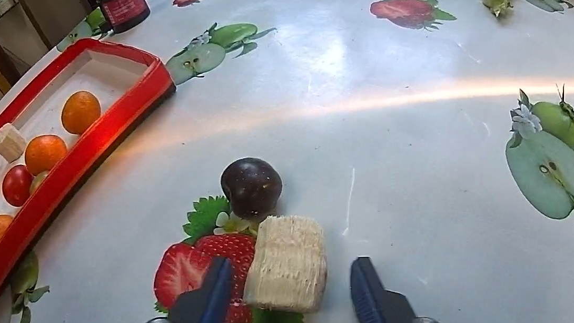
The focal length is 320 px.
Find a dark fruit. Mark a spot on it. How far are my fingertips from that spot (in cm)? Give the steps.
Where the fingertips would meet: pixel (292, 270), depth ≈ 12.9 cm
Dark fruit: pixel (250, 183), depth ≈ 13.9 cm
Ahead = object depth - fingertip depth = 13.9 - 12.9 = 1.0 cm
Right of the fingertips ≈ -1.8 cm
Down from the fingertips ≈ -3.6 cm
Total distance = √(ahead² + right² + down²) = √(1.0² + (-1.8)² + (-3.6)²) = 4.1 cm
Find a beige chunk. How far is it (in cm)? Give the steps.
Position in the image: (288, 273)
Edge pixels: (254, 258), (326, 267)
Apparent span = √((326 - 254)² + (267 - 258)²) = 73 px
True span ≈ 2.7 cm
Distance from the camera = focal length · true span / apparent span = 320 · 2.7 / 73 = 11.8 cm
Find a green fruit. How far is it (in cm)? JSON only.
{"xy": [548, 173], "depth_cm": 13.2}
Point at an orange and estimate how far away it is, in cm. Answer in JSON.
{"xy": [80, 111], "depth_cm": 20.3}
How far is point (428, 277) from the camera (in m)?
0.12
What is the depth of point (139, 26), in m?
0.34
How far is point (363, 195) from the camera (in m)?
0.15
